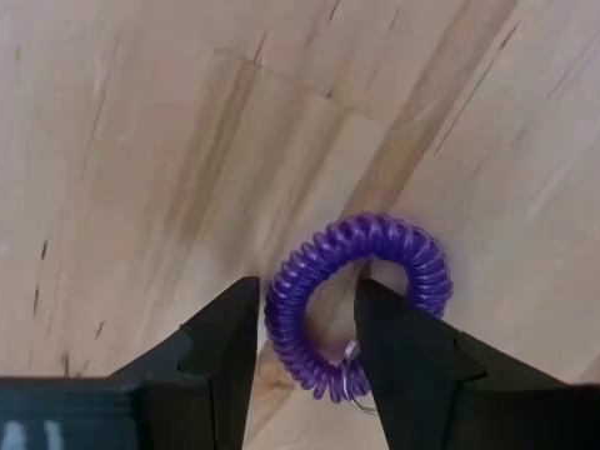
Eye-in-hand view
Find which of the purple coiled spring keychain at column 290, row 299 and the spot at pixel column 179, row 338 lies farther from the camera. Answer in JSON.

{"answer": "purple coiled spring keychain at column 290, row 299"}

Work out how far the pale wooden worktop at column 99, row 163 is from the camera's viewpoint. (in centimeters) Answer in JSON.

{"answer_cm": 8.6}

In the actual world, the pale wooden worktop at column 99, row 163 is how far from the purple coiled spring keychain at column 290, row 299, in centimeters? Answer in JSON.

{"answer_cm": 5.3}

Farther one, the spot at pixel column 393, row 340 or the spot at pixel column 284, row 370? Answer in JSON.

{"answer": "spot at pixel column 284, row 370"}

